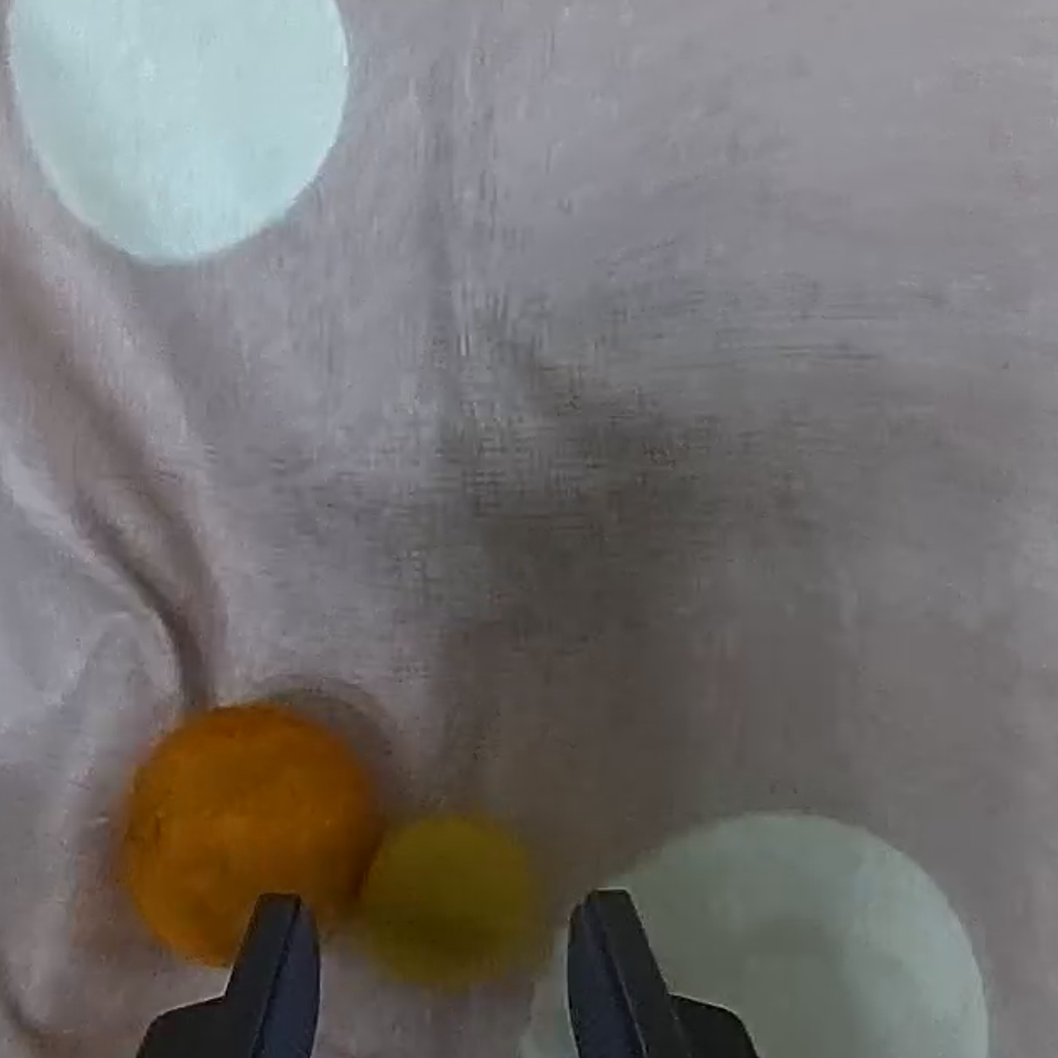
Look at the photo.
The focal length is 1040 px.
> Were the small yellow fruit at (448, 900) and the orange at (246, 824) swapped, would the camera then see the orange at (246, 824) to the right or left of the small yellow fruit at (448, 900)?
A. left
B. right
B.
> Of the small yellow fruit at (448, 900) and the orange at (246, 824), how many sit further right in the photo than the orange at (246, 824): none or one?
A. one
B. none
A.
